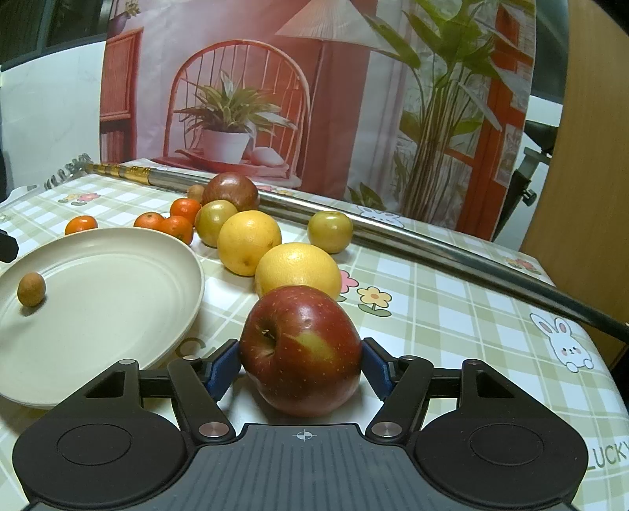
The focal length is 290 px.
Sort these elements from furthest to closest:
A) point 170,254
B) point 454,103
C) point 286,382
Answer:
point 454,103, point 170,254, point 286,382

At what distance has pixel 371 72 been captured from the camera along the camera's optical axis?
1.693ft

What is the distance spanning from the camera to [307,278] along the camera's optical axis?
184 mm

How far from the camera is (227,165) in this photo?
2.337 ft

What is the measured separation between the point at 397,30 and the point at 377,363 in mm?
681

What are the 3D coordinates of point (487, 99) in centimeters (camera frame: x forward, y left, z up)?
(46.4, -40.6, 38.5)

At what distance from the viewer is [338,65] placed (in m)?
0.524

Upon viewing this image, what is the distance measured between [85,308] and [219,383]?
0.491 feet

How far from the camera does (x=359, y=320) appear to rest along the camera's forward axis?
223 mm

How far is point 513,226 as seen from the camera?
79.9 cm

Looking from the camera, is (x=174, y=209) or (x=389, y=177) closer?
(x=174, y=209)

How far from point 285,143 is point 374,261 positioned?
0.473m

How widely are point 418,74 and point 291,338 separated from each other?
0.643 meters

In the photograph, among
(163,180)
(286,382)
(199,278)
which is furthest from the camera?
(163,180)

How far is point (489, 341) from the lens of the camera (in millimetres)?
213

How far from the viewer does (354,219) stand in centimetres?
33.4

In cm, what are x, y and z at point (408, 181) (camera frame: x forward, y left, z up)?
(61.6, -24.1, 21.3)

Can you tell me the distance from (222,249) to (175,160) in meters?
0.664

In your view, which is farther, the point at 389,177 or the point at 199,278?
the point at 389,177

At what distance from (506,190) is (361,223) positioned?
48.0cm

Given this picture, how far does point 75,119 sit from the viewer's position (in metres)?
0.905

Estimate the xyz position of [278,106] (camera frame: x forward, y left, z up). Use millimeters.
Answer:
(607, 56, 394)
